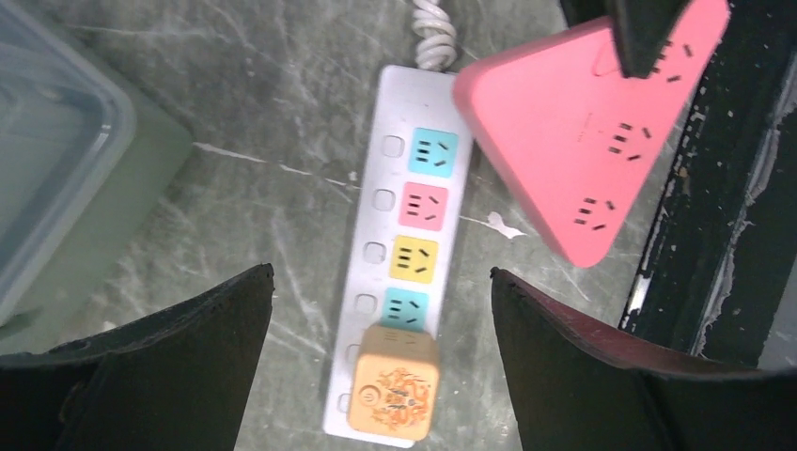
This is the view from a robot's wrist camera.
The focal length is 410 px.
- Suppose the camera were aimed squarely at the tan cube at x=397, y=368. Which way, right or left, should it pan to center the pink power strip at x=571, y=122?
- Right.
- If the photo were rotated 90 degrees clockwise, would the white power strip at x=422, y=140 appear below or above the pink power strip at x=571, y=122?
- Above.
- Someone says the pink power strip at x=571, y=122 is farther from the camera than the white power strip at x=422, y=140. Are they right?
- No.
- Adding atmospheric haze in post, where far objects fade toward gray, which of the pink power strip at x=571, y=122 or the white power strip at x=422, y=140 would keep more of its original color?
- The pink power strip.
